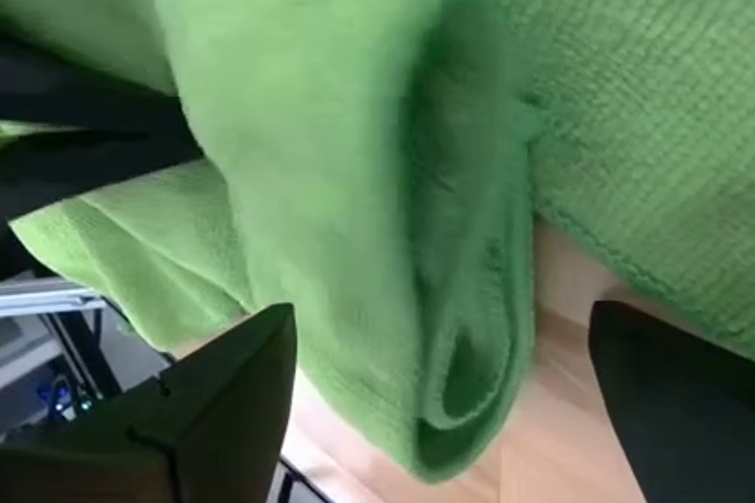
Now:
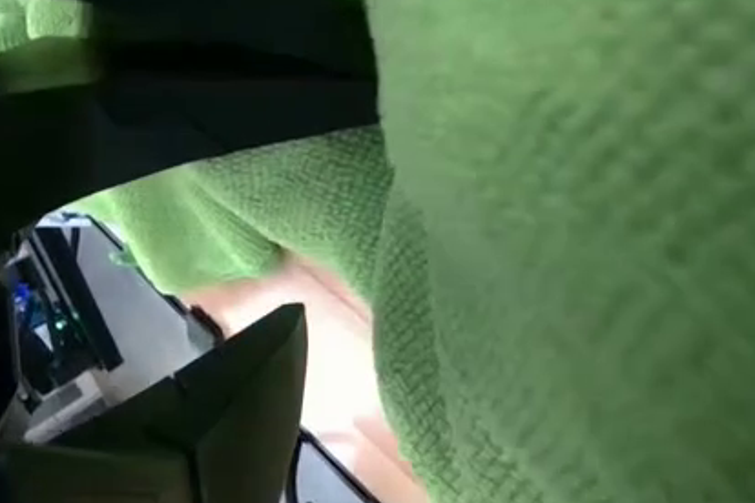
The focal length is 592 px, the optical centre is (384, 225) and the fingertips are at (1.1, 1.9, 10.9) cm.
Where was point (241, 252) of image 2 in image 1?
[211, 305]
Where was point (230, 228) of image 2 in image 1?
[196, 285]
